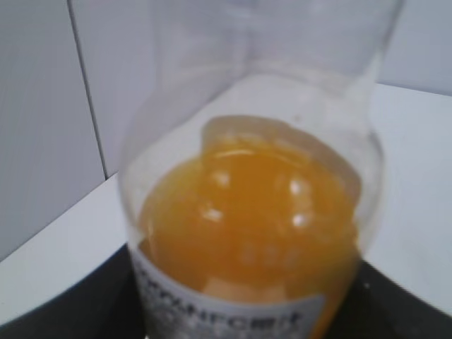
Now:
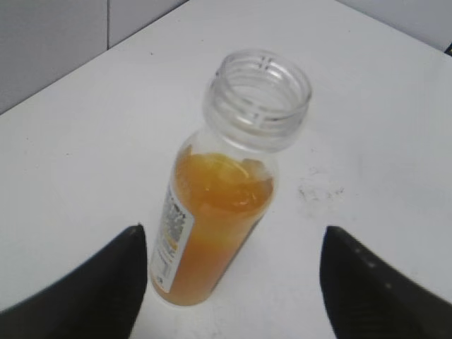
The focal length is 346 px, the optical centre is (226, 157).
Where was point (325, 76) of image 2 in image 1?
[353, 153]
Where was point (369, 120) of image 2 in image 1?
[419, 194]
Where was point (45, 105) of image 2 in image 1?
[33, 251]
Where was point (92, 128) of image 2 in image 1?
[81, 268]
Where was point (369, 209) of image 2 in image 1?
hidden
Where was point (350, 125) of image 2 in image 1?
[396, 205]
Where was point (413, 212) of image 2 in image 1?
out of view
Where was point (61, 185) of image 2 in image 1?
out of view
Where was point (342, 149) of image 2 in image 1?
[393, 238]
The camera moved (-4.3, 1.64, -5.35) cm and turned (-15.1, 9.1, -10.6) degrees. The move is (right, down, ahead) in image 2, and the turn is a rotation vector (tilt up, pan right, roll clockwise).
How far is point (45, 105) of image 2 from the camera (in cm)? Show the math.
In image 1: (33, 251)
Lens distortion: small
With the camera's turn undone = (33, 251) rotated by (15.1, -9.1, 10.6) degrees = (-48, 118)
Parallax in x = -48 - 45 = -93 px
Pixels from centre = -48 - 226 = -274 px
Depth = (focal length × move right - pixels from centre × move ahead) / parallax = (346 × (-4.3) - (-274) × (-5.35)) / (-93) = (-1487.8 - 1465.9) / (-93) = -2953.7 / (-93) = 31.8 cm
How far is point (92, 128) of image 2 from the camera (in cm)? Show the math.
In image 1: (81, 268)
Lens distortion: small
With the camera's turn undone = (81, 268) rotated by (15.1, -9.1, 10.6) degrees = (8, 144)
Parallax in x = 8 - 92 = -84 px
Pixels from centre = 8 - 226 = -218 px
Depth = (focal length × move right - pixels from centre × move ahead) / parallax = (346 × (-4.3) - (-218) × (-5.35)) / (-84) = (-1487.8 - 1166.3) / (-84) = -2654.1 / (-84) = 31.6 cm
